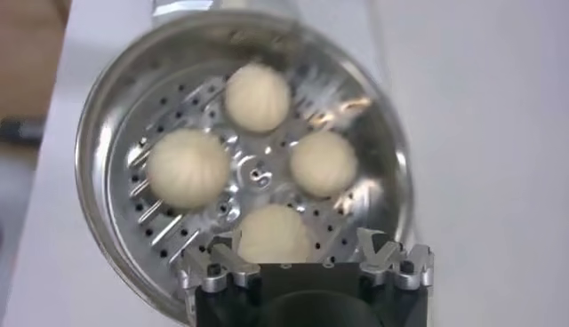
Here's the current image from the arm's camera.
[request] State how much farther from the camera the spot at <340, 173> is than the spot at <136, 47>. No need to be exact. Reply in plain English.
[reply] Subtracting the depth of the spot at <136, 47> from that of the spot at <340, 173> gives 6cm.
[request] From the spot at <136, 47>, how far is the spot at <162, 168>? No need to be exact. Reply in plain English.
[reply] Going straight from the spot at <136, 47> to the spot at <162, 168> covers 10cm.
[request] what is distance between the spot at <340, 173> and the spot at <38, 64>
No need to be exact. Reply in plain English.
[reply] Taking depth into account, the spot at <340, 173> and the spot at <38, 64> are 135cm apart.
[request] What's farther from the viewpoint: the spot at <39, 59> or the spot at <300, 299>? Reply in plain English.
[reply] Of the spot at <39, 59> and the spot at <300, 299>, the more distant from the viewpoint is the spot at <39, 59>.
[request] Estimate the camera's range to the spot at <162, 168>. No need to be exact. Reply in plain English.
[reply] Seen from the camera, the spot at <162, 168> lies at a depth of 26cm.
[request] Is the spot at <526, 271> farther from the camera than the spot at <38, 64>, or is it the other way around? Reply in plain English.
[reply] Of the spot at <526, 271> and the spot at <38, 64>, the one with the larger depth is the spot at <38, 64>.
